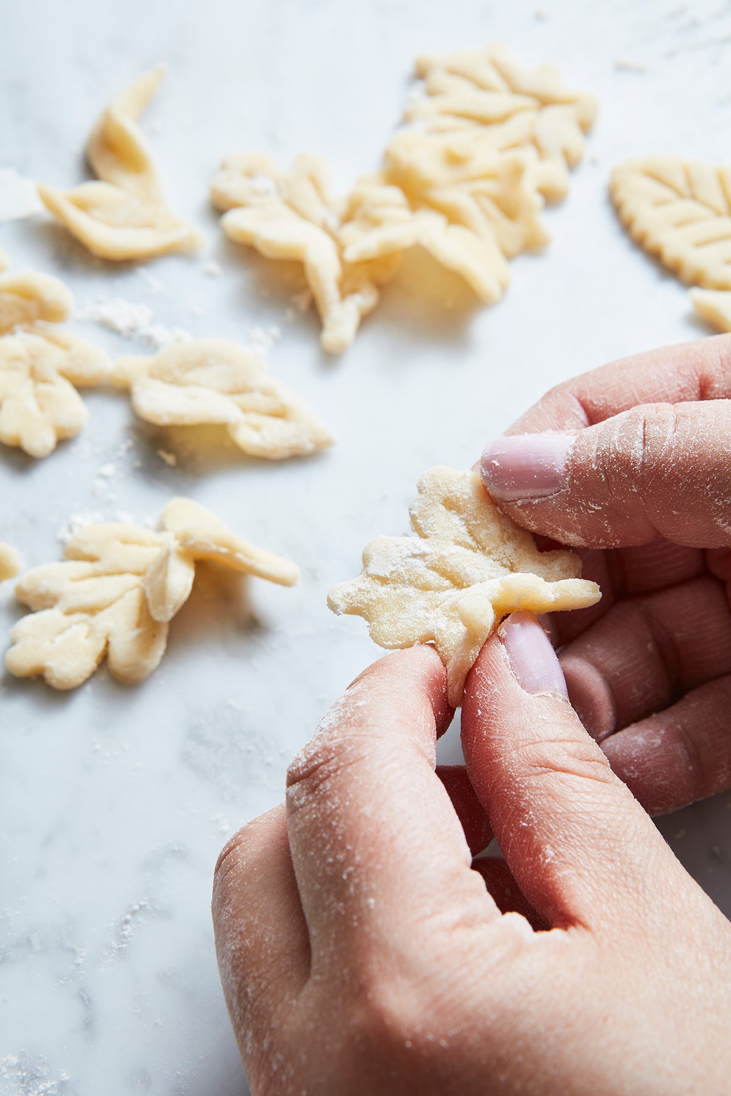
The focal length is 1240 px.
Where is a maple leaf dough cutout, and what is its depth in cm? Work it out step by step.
Pixel: (457, 576)
Edge pixels: (328, 597), (575, 557)
Size in pixels = sqrt((575 - 328)**2 + (597 - 557)**2) = 250 px
Physical size ~ 4.0 cm
Depth = focal length * physical size / size in pixels = 1240 * 4.0 / 250 = 19.8 cm
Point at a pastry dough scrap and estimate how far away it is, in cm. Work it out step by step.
Pixel: (122, 595)
Edge pixels: (5, 659), (234, 534)
Size in pixels = sqrt((234 - 5)**2 + (659 - 534)**2) = 261 px
Physical size ~ 4.9 cm
Depth = focal length * physical size / size in pixels = 1240 * 4.9 / 261 = 23.3 cm
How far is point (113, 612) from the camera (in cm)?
23.6
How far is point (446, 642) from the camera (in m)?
0.192
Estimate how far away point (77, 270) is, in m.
0.276
